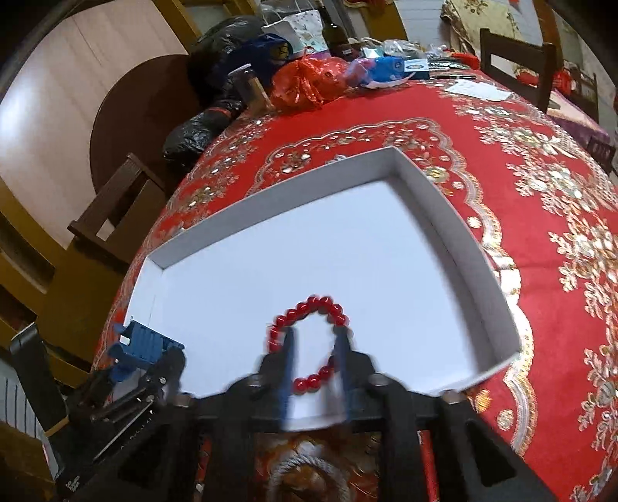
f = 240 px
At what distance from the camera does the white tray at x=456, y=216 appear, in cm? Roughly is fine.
13
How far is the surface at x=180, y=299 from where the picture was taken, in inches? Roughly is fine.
10
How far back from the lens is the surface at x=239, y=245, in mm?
249
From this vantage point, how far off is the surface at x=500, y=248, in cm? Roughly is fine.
14
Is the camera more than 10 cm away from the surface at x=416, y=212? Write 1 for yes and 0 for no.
1
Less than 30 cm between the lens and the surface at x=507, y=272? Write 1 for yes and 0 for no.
1
